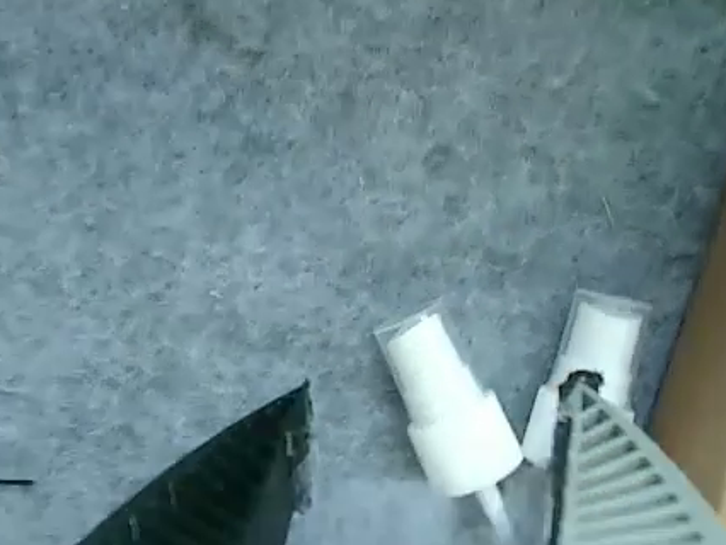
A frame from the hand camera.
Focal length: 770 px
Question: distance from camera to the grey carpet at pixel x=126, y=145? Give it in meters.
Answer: 0.182 metres

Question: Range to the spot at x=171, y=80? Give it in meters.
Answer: 0.183 metres

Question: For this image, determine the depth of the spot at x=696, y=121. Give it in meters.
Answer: 0.189 metres

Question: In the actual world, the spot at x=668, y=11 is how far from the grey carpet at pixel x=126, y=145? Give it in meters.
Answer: 0.132 metres

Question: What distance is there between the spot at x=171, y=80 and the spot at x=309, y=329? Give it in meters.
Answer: 0.068 metres

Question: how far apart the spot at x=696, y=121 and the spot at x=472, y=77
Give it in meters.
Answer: 0.054 metres

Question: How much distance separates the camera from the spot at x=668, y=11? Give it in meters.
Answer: 0.188 metres

